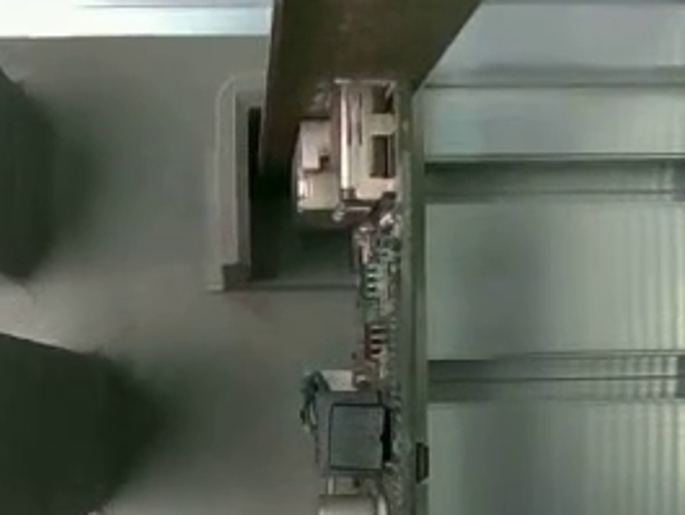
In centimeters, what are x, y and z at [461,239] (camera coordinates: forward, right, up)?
(20.9, 2.4, 0.3)

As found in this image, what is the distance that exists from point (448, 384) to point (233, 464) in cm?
4.6

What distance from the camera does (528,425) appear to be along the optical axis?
0.206 meters

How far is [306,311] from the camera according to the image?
200 millimetres

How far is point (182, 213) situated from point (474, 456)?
0.076 meters

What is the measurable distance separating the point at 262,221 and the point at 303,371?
3.1cm

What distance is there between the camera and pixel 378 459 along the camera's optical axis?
0.131 meters

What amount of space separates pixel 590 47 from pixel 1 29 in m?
0.117

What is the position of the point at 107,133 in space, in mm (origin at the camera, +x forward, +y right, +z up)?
(201, -46, 24)

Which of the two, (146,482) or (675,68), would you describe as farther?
(675,68)

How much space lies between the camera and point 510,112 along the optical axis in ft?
0.696

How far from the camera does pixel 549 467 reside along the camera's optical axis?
20.5cm

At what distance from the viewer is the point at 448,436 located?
204 mm

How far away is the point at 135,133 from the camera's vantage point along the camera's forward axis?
0.201m

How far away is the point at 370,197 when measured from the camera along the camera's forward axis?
0.125 metres
